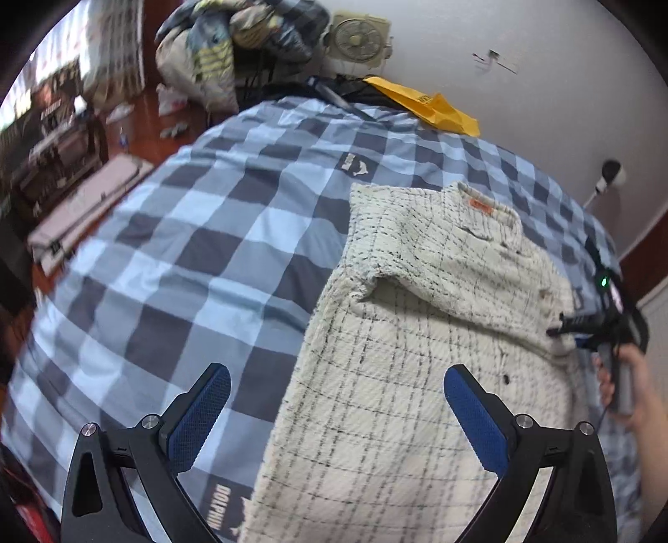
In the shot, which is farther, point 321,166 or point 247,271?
point 321,166

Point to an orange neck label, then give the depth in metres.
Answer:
(480,205), 0.498 metres

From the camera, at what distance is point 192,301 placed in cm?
28.7

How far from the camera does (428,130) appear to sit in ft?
2.148

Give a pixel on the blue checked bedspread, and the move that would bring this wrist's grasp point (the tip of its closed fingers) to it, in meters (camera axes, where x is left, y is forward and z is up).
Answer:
(201, 251), offset (0.195, 0.196, 0.089)

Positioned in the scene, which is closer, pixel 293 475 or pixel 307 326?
pixel 293 475

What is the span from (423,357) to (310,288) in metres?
0.165

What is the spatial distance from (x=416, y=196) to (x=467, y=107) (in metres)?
1.702

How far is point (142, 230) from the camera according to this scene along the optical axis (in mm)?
325

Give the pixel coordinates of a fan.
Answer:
(359,42)

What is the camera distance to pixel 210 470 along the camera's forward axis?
0.195 metres

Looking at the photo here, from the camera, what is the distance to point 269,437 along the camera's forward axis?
227 millimetres

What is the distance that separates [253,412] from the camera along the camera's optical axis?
23.9 centimetres

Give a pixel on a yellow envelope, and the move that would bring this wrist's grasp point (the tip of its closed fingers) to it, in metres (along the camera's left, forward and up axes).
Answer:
(434, 109), offset (-0.307, 0.500, 0.610)

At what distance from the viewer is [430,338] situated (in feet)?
1.019

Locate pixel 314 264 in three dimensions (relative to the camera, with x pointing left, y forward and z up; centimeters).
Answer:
(3.2, 34.6, 3.4)

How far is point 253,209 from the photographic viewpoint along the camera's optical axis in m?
0.381

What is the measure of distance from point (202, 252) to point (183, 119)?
6.976 ft

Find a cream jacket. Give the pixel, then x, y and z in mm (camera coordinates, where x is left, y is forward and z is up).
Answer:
(418,334), at (-100, 310, -57)

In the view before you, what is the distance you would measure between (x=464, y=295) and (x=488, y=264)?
0.100m

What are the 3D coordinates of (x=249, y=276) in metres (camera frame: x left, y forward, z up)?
(0.115, 0.319, 0.017)

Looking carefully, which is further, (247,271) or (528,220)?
(528,220)
